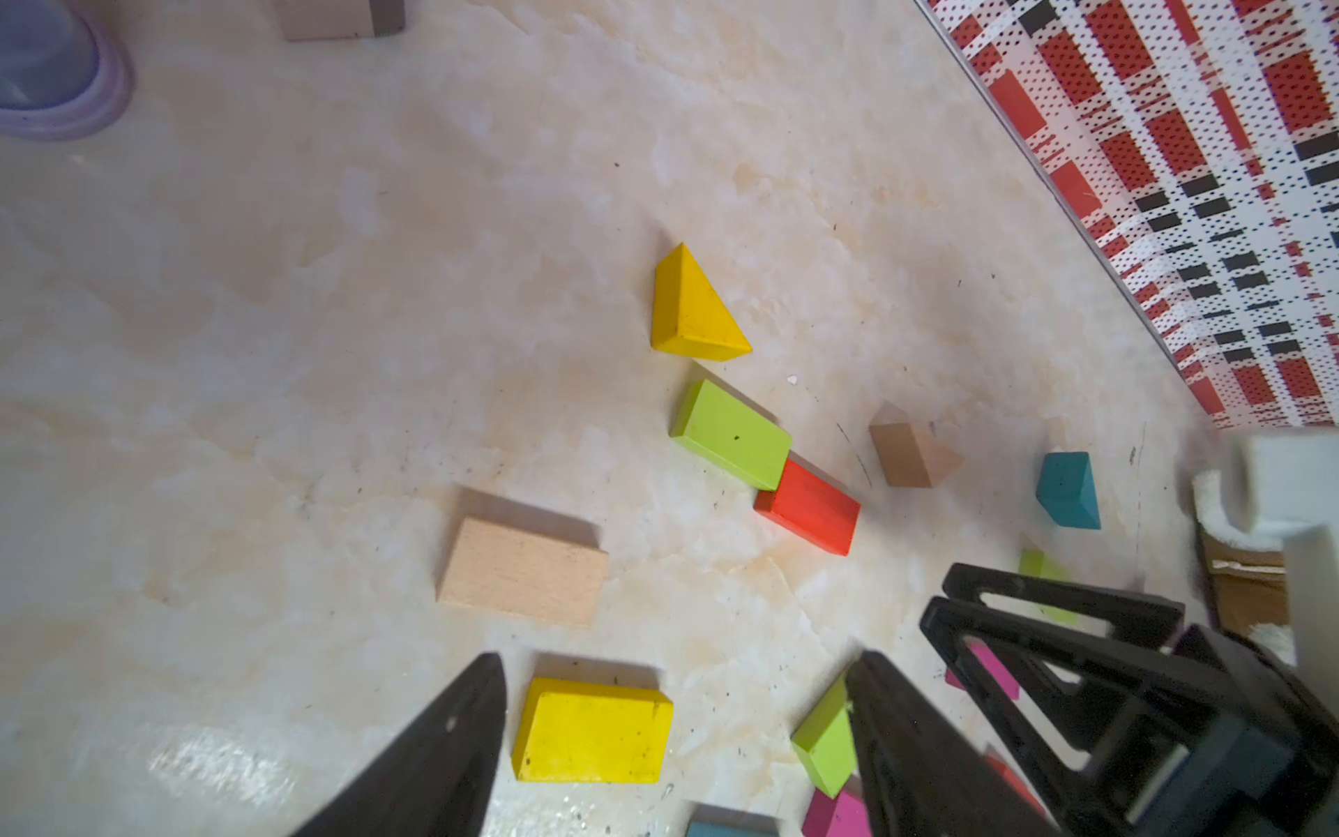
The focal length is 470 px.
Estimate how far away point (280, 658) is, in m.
0.156
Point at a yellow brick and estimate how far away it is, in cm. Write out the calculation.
Location: (593, 730)
Opposite edges: (520, 728), (666, 743)
Apparent size = sqrt((666 - 520)**2 + (743 - 728)**2) = 147 px
Actual size ~ 6.2 cm
Depth = focal length * actual size / apparent size = 470 * 6.2 / 147 = 19.8 cm
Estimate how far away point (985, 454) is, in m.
0.353
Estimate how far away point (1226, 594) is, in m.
0.490
